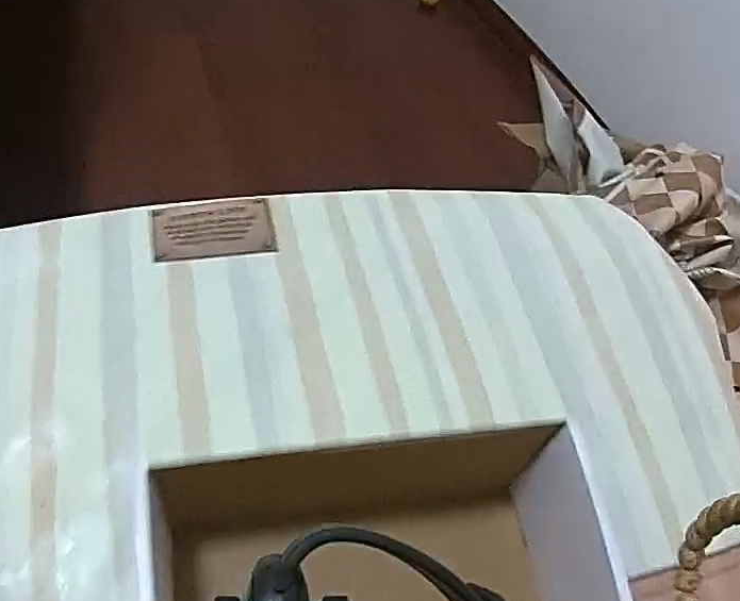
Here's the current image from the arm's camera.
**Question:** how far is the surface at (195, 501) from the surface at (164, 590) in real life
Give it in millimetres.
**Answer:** About 53 mm

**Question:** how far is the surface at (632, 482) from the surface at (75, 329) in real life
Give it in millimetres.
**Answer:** About 325 mm

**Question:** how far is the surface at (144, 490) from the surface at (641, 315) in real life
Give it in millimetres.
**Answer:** About 331 mm

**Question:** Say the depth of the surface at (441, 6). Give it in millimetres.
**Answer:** About 1682 mm

